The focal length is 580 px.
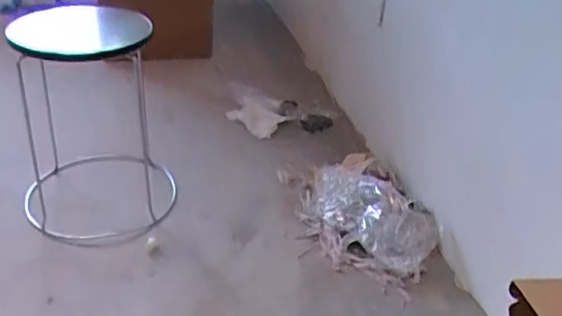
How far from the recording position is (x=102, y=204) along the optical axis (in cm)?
140.3

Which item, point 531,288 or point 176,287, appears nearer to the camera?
point 531,288

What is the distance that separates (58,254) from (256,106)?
0.66m

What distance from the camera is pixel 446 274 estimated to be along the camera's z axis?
4.065 ft

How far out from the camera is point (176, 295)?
1064mm

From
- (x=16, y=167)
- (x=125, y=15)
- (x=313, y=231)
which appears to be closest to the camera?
(x=125, y=15)

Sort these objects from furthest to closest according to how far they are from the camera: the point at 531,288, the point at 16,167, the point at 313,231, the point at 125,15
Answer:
1. the point at 16,167
2. the point at 313,231
3. the point at 125,15
4. the point at 531,288

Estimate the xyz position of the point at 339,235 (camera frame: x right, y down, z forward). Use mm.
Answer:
(132, 173, 1300)

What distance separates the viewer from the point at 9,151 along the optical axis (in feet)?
4.74

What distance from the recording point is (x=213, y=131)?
1.62 metres

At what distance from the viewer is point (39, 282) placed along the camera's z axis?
110.7cm

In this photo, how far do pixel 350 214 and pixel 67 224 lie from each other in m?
0.68

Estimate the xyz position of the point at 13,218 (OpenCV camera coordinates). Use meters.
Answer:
(-0.599, 0.137, 1.305)

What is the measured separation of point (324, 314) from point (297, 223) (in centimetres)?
27.5

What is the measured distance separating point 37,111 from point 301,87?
69.5 centimetres

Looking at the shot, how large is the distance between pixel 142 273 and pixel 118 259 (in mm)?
66

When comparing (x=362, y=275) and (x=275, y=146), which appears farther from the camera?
(x=275, y=146)

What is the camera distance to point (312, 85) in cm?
163.5

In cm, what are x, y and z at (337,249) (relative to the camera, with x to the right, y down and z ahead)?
(12.3, 20.1, 127.6)

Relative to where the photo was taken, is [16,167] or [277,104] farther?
[277,104]

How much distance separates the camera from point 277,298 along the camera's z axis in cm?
111.0

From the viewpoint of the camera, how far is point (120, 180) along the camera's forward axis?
4.644ft

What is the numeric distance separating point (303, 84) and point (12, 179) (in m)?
0.79
